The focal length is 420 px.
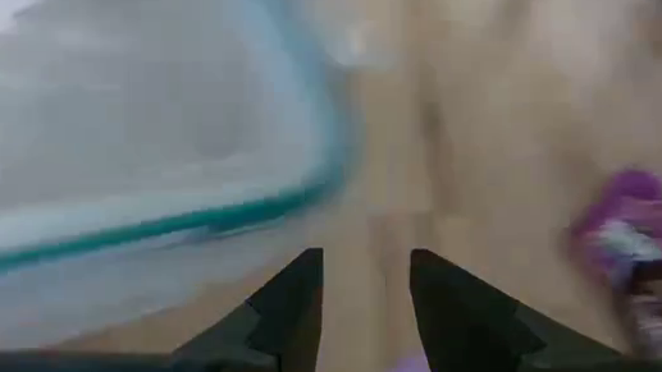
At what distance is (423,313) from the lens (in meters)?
0.095

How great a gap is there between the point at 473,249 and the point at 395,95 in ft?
0.362

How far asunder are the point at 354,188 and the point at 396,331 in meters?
0.074

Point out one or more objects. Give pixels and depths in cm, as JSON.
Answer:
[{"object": "purple packet", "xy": [633, 247], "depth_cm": 20.7}]

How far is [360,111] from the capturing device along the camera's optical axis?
0.247m

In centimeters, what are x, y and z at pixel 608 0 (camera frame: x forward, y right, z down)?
(38.1, 25.5, -17.0)

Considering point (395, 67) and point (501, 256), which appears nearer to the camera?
point (501, 256)

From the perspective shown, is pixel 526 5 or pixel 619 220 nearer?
pixel 619 220

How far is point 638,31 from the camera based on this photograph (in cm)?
35.2

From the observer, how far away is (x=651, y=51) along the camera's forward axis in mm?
334

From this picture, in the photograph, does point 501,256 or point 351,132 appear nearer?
point 501,256

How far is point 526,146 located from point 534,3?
184 mm

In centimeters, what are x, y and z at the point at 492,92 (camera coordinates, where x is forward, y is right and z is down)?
(27.4, 10.6, -6.2)

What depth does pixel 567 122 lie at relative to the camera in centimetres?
26.6

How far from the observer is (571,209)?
22.2cm

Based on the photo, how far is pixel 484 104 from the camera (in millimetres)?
266

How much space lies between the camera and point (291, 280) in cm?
8.2

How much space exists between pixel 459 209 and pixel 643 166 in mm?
132
